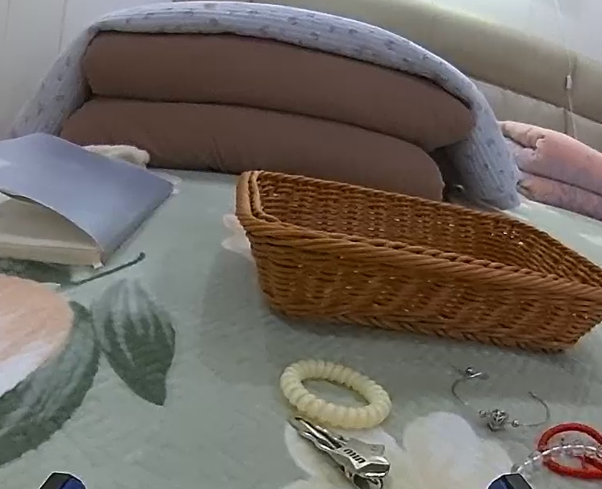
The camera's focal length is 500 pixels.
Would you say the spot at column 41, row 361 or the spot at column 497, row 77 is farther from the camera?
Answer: spot at column 497, row 77
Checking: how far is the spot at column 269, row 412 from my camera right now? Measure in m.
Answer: 0.22
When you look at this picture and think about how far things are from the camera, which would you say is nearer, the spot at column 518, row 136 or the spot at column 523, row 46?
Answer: spot at column 518, row 136
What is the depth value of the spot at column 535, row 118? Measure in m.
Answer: 1.85
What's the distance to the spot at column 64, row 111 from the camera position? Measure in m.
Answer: 0.72
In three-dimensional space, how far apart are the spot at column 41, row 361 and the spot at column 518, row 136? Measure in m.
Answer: 1.54
